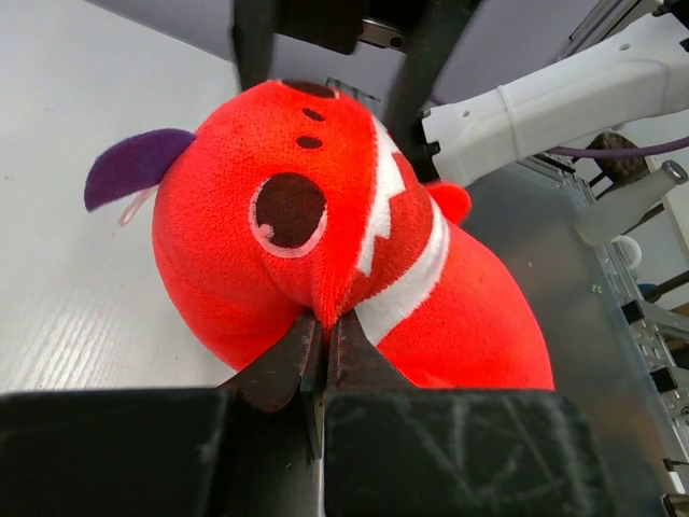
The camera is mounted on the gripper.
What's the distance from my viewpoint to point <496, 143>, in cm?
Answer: 34 cm
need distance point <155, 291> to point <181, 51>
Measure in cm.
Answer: 35 cm
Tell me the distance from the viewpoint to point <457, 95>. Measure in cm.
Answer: 66 cm
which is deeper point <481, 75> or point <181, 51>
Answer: point <481, 75>
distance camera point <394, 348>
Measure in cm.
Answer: 14 cm
